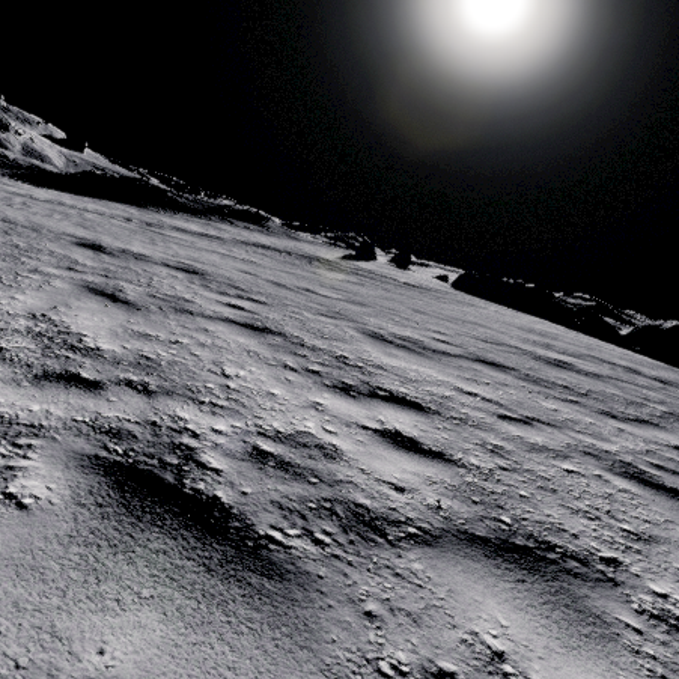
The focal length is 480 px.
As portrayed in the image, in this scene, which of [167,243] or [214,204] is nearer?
[167,243]

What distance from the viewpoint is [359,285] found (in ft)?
53.8

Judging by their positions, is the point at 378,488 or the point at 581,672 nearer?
the point at 581,672

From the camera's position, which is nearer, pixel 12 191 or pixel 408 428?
pixel 408 428

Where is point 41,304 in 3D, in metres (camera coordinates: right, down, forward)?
(-2.83, -0.33, 4.28)

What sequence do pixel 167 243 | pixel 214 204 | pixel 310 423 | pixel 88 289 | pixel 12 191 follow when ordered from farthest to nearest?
1. pixel 214 204
2. pixel 12 191
3. pixel 167 243
4. pixel 88 289
5. pixel 310 423

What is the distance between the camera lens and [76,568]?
1.52 metres

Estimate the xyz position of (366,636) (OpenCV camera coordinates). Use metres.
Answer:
(0.08, 1.01, 1.66)

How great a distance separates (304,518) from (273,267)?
13.6 meters

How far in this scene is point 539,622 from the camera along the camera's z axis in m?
2.03

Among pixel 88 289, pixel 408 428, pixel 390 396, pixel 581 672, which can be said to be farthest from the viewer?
pixel 88 289

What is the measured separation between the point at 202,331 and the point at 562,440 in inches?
146

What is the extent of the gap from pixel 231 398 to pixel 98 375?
2.99 ft

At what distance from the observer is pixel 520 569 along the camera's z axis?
237cm

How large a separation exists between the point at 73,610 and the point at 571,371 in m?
9.75

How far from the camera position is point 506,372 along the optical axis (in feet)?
25.4

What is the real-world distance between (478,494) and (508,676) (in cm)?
140

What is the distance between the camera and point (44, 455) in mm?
2053

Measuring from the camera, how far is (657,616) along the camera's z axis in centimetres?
235

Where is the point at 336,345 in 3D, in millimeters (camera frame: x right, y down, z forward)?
(-69, 71, 6249)

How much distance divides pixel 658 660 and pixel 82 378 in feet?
10.6

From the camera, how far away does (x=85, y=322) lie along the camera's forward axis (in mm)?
4124

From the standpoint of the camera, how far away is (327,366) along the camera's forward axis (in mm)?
5061
